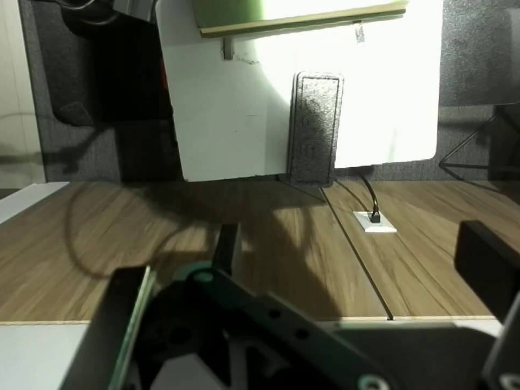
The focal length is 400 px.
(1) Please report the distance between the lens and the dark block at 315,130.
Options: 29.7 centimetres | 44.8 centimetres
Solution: 44.8 centimetres
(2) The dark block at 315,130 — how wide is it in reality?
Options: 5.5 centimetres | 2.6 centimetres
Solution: 5.5 centimetres
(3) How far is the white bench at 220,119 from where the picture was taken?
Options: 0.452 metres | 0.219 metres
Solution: 0.452 metres
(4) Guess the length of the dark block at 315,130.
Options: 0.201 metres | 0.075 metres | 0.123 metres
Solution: 0.123 metres
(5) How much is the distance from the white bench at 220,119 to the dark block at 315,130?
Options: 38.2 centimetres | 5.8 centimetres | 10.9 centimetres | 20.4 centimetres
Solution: 10.9 centimetres
